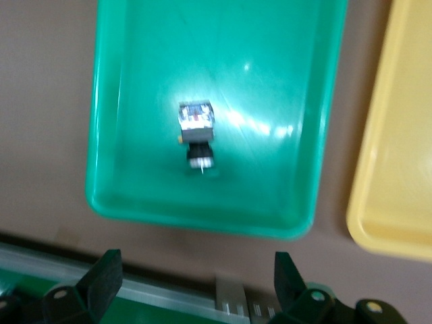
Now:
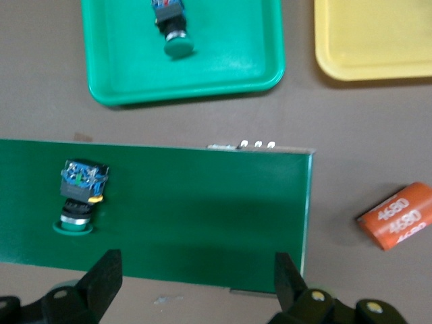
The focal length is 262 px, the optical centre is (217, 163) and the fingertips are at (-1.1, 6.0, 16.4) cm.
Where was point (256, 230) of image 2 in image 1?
out of view
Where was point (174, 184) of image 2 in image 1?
out of view
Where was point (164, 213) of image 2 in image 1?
out of view
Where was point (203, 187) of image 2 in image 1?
out of view
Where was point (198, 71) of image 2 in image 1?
[216, 201]
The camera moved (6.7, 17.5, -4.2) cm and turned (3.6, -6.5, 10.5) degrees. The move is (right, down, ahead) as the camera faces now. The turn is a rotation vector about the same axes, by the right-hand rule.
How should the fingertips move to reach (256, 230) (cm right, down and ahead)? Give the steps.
Match in image 1: out of view, so can't triangulate
Depth ≈ 27.8 cm
Right of the camera = (x - centre x) * depth / focal length = (256 - 217) * 27.8 / 262 = 4.1 cm
Down from the camera = (y - centre y) * depth / focal length = (230 - 163) * 27.8 / 262 = 7.1 cm
From the fingertips = (right, down, depth) - fingertips = (4.1, 7.1, 27.8) - (-1.1, 6.0, 16.4) = (5.2, 1.1, 11.4) cm
Would the fingertips close on that exact spot? no
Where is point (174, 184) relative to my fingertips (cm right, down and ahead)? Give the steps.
Match in image 1: out of view, so can't triangulate
Depth ≈ 28.4 cm
Right of the camera = (x - centre x) * depth / focal length = (174 - 217) * 28.4 / 262 = -4.7 cm
Down from the camera = (y - centre y) * depth / focal length = (184 - 163) * 28.4 / 262 = 2.3 cm
From the fingertips = (right, down, depth) - fingertips = (-4.7, 2.3, 28.4) - (-1.1, 6.0, 16.4) = (-3.6, -3.7, 12.0) cm
Would the fingertips close on that exact spot? no
